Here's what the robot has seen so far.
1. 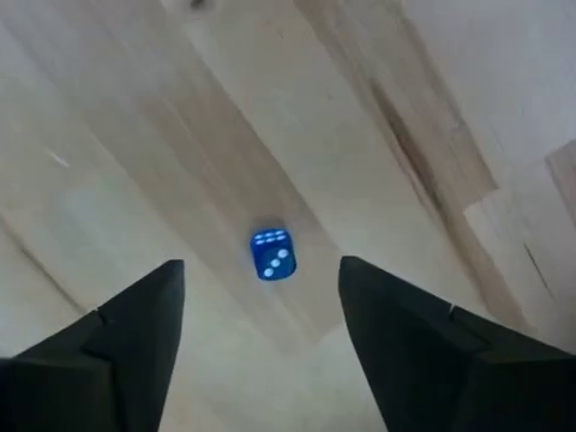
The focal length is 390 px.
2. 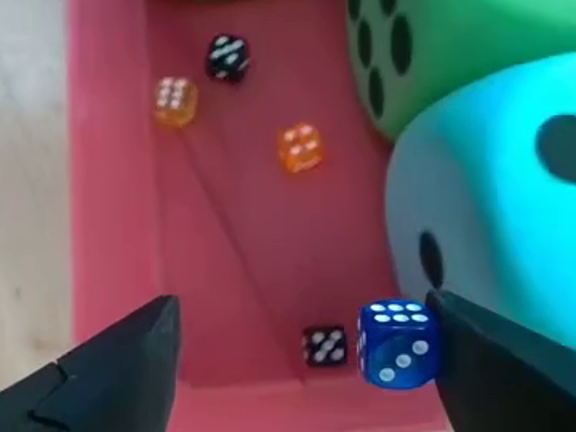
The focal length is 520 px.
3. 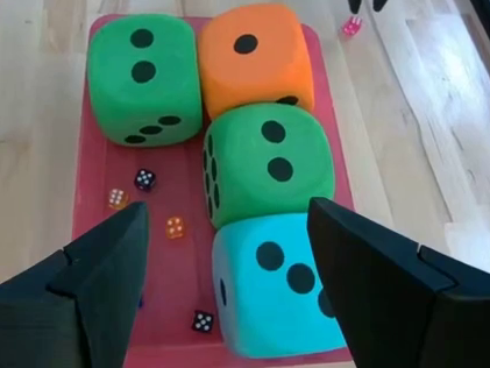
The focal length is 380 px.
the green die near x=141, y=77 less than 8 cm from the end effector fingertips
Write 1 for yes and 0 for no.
0
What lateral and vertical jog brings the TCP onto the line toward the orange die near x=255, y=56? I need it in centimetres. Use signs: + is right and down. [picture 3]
+3, -3
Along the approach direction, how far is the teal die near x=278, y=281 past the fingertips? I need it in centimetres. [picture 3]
8
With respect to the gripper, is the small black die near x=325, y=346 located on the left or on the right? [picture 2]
right
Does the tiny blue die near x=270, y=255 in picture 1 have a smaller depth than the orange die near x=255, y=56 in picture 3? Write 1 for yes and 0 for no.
1
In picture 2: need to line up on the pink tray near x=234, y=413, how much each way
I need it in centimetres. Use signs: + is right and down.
-2, +7
